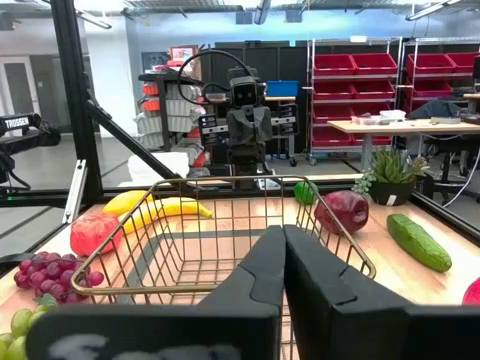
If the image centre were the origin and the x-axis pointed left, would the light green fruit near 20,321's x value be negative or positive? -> positive
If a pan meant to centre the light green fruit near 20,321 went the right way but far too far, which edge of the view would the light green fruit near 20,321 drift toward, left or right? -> right
